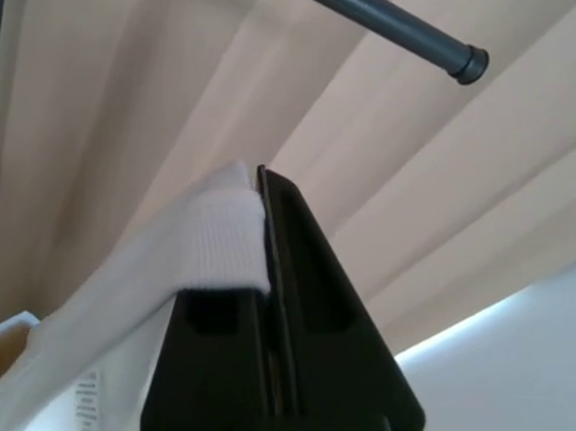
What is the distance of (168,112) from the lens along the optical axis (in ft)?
2.24

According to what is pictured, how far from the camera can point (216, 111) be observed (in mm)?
679

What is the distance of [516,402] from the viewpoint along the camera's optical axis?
96.6 centimetres

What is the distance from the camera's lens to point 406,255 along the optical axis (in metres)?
0.94

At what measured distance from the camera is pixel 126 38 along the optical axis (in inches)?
24.56

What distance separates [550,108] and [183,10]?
50.4 cm

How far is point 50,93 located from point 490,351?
3.178 ft

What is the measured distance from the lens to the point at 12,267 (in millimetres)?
951

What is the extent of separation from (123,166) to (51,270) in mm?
429

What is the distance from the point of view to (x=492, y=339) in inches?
41.01

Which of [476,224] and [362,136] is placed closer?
[362,136]

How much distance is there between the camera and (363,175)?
2.544 feet

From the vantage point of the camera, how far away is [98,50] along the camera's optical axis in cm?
62.5

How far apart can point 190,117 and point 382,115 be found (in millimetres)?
275

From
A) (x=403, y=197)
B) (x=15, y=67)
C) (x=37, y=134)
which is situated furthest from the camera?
(x=403, y=197)

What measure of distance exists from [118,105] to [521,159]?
609 mm

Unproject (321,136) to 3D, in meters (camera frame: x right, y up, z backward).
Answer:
(0.049, 0.118, -0.713)

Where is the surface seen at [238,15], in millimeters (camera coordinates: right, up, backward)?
(-60, 248, -573)

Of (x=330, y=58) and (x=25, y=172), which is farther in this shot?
(x=25, y=172)

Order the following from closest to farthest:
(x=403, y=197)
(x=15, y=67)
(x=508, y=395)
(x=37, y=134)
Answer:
(x=15, y=67), (x=37, y=134), (x=403, y=197), (x=508, y=395)

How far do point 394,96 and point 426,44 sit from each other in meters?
0.36

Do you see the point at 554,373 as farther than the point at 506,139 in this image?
Yes

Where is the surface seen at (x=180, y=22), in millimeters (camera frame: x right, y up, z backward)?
(-138, 250, -590)
